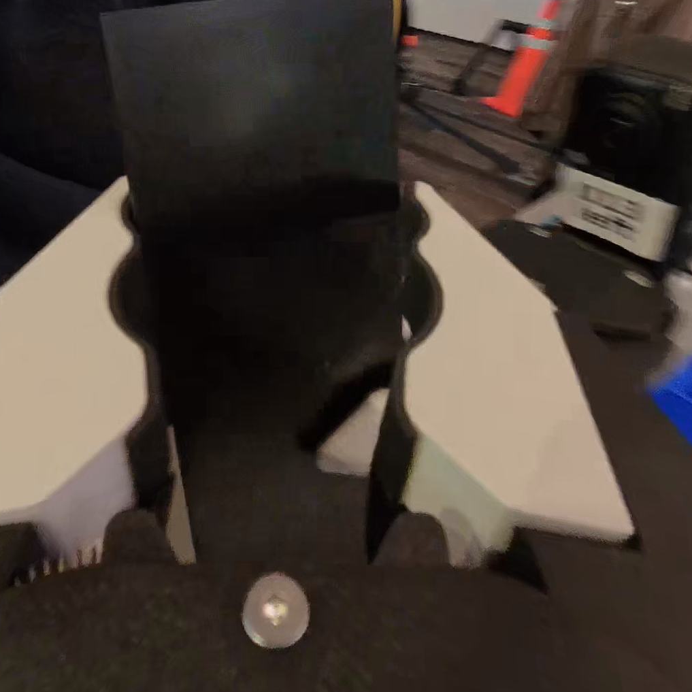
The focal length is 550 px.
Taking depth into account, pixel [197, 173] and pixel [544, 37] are 158 inches apart.
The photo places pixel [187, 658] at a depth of 2 inches.
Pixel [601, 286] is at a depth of 8 inches.
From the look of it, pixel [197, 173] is 4 inches from the camera.
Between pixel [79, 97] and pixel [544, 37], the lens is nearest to pixel [79, 97].
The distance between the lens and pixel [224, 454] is 6 inches.
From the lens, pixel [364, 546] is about 7 inches away.
